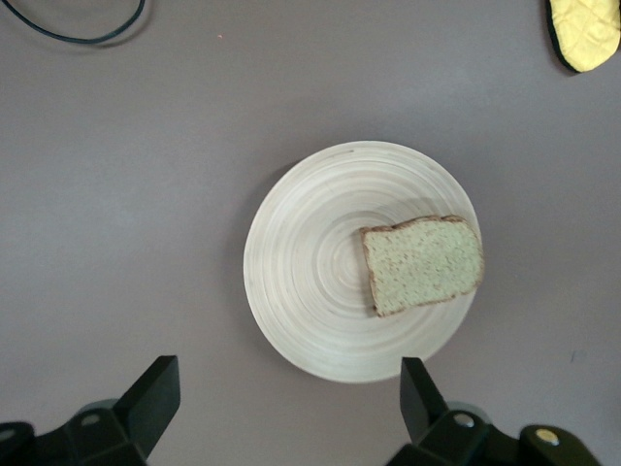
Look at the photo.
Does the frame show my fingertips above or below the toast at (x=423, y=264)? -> below
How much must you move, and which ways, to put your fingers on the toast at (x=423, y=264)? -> right 0.148 meters, up 0.001 meters and forward 0.311 meters
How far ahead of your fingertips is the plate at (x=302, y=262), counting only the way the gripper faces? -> 0.306 meters
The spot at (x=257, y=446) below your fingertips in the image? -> yes
